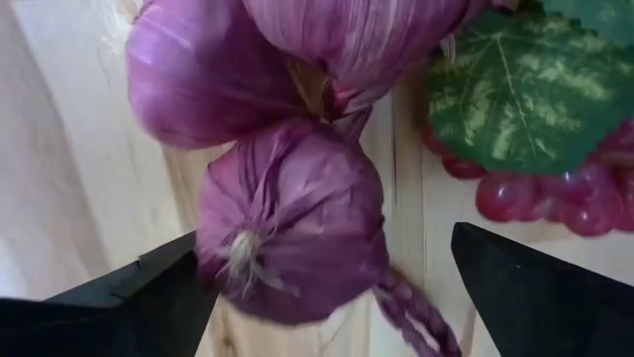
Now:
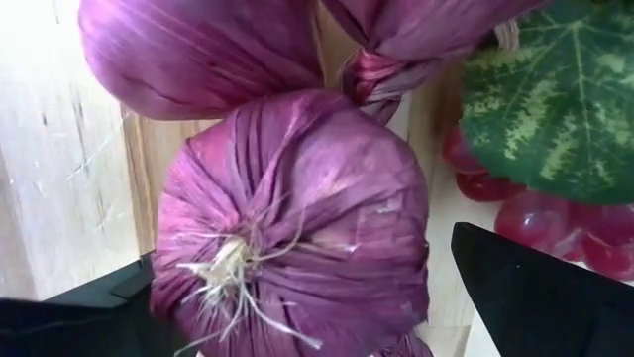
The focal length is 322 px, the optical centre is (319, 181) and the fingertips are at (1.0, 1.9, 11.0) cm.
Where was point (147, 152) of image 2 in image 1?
[183, 172]
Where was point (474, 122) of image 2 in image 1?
[438, 117]
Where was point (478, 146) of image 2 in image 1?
[445, 136]
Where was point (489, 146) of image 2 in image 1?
[453, 135]
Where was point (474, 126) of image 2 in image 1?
[439, 120]
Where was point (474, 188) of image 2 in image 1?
[456, 169]
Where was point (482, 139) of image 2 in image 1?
[447, 130]
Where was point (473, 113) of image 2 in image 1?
[436, 110]
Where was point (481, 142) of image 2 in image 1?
[447, 132]
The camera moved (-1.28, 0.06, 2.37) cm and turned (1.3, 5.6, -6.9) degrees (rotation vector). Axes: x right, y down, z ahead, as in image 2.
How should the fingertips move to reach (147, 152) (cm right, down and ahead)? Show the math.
Same point in image 1: (183, 172)
Lens distortion: small
Corrected for the turn = (183, 172) rotated by (-1.3, -5.6, 6.9) degrees = (146, 160)
Shift in y = 160 − 152 = 8 px, too small to triangulate
Depth by eye ≈ 9.7 cm
Right of the camera = (x − centre x) × depth ÷ focal length = (147 − 319) × 9.7 ÷ 322 = -5.2 cm
Down from the camera = (y − centre y) × depth ÷ focal length = (152 − 181) × 9.7 ÷ 322 = -0.9 cm
From the fingertips = (right, down, depth) − fingertips = (-5.2, -0.9, 9.7) − (1.0, 1.9, 11.0) = (-6.2, -2.8, -1.3) cm
Is that point where the fingertips would close? no
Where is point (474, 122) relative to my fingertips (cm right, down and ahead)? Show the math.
Same point in image 1: (438, 117)
Lens distortion: small
Corrected for the turn = (438, 117) rotated by (-1.3, -5.6, 6.9) degrees = (409, 139)
Shift in x = 409 − 474 = -65 px
Pixels from centre = 409 − 319 = 90 px
Depth = (focal length × move right − pixels from centre × move ahead) ÷ shift = (322 × (-1.28) − 90 × 2.37) ÷ (-65) = (-412.16 − 213.3) ÷ (-65) = -625.46 ÷ (-65) = 9.6 cm
Right of the camera = (x − centre x) × depth ÷ focal length = (474 − 319) × 9.6 ÷ 322 = 4.6 cm
Down from the camera = (y − centre y) × depth ÷ focal length = (122 − 181) × 9.6 ÷ 322 = -1.8 cm
From the fingertips = (right, down, depth) − fingertips = (4.6, -1.8, 9.6) − (1.0, 1.9, 11.0) = (3.6, -3.7, -1.4) cm
Is that point where the fingertips would close? no
